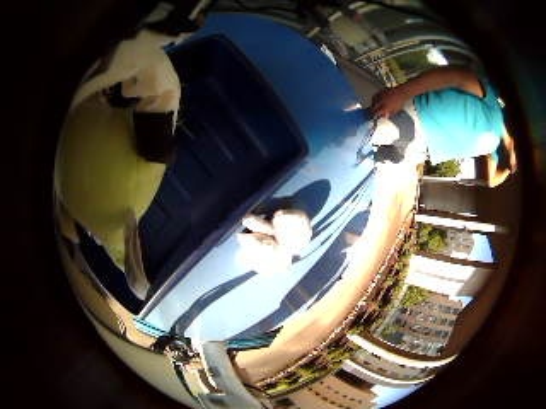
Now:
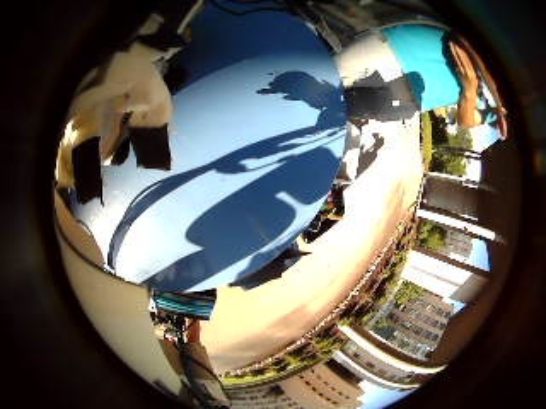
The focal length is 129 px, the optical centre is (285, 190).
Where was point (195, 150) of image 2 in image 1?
hidden
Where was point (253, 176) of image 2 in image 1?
[327, 242]
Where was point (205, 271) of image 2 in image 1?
[288, 312]
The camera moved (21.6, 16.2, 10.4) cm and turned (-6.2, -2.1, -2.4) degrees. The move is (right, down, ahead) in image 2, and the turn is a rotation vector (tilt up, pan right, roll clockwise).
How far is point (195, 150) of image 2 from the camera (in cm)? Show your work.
Match in image 1: hidden, so can't triangulate
Depth ≈ 21.7 cm
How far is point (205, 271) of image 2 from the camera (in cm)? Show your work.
Match in image 1: (288, 312)
Lens distortion: too large to triangulate
Depth ≈ 26.4 cm
